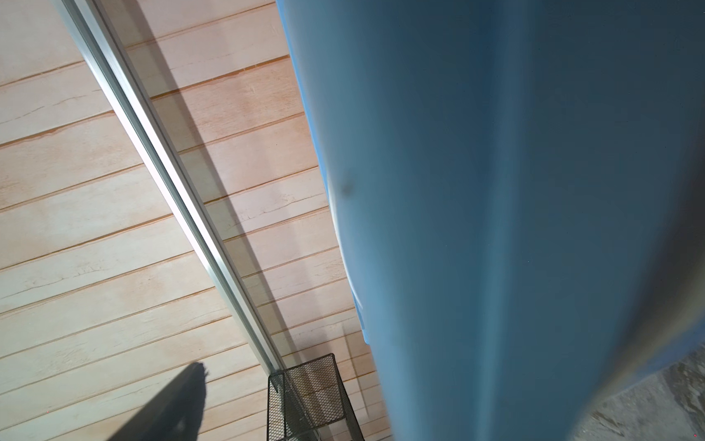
Q1. How far from the camera would you say the point at (226, 348) is?
A1. Approx. 52.9 cm

Q2. Roughly how far is the point at (226, 348) from the point at (41, 155) in the actual scene?
A2. Approx. 40.6 cm

Q3. The point at (41, 155) further away than the point at (87, 234)? (Y/N)
A3. N

Q4. Give an estimate of the distance between the point at (170, 167) and the point at (241, 293).
A4. Approx. 20.2 cm

Q5. Looking at this photo, would you say the point at (488, 372) is nearer to the camera than the point at (262, 6)? (Y/N)
A5. Y

Q6. Determine whether the point at (170, 167) is located at a distance greater than 68 cm from the camera. (Y/N)
A6. N

Q7. How much distance separates the camera from the point at (241, 293)?
A7. Approx. 42.3 cm

